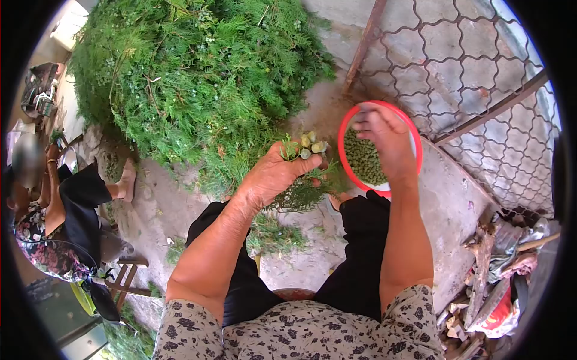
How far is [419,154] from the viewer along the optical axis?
1.959ft

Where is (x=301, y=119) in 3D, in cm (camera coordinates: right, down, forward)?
(6.8, -24.6, 73.3)

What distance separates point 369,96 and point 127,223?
1.42m

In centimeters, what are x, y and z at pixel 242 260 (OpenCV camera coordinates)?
(-9.3, 18.0, 37.6)

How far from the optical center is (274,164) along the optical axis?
22.8cm

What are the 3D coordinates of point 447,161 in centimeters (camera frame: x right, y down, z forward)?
(86.7, -9.3, 69.7)

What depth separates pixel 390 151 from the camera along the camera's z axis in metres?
0.24

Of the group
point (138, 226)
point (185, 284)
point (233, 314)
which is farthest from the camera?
point (138, 226)

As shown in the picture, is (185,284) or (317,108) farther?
(317,108)

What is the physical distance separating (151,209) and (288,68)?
34.20 inches

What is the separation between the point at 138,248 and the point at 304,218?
91.3cm

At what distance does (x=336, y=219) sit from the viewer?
28.30 inches

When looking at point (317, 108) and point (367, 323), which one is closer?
point (367, 323)

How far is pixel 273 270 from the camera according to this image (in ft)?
2.34

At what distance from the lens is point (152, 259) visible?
2.335 ft

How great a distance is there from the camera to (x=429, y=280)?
0.21 metres

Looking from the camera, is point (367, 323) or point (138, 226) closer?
point (367, 323)

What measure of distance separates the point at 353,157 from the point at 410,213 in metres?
0.48

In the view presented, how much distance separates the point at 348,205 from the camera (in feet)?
1.57

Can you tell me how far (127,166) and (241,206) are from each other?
0.90m

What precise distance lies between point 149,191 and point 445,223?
5.156 ft

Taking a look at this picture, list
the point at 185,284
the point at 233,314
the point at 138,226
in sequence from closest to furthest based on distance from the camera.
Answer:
the point at 185,284, the point at 233,314, the point at 138,226

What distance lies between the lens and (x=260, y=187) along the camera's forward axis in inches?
8.99
